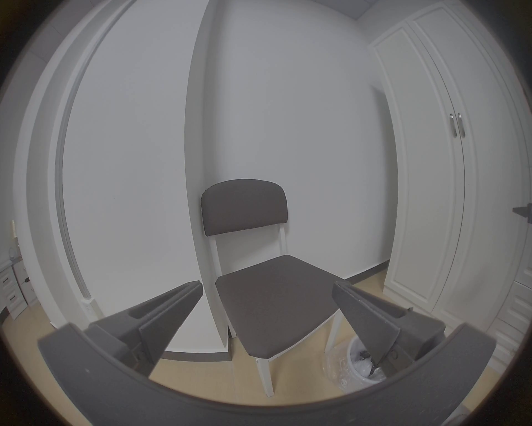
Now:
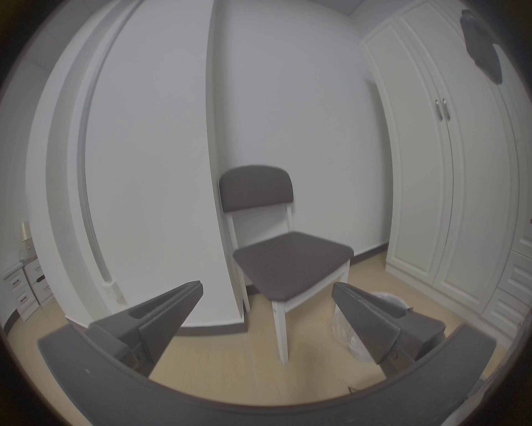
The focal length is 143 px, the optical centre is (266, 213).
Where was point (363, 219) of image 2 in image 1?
[362, 239]
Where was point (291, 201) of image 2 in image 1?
[285, 222]
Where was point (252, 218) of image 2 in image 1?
[240, 238]
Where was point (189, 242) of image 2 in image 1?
[163, 270]
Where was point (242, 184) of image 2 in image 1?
[227, 203]
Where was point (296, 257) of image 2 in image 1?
[286, 295]
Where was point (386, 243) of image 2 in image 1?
[385, 262]
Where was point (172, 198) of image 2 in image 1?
[143, 219]
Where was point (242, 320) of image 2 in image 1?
[225, 349]
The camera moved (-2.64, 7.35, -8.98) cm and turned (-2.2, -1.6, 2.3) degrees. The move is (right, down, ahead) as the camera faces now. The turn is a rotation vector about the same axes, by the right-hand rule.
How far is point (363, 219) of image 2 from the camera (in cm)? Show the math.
Same point in image 1: (362, 239)
Lens distortion: too large to triangulate
Depth ≈ 99.4 cm
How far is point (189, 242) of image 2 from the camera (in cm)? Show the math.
Same point in image 1: (163, 270)
Lens distortion: too large to triangulate
Depth ≈ 48.4 cm
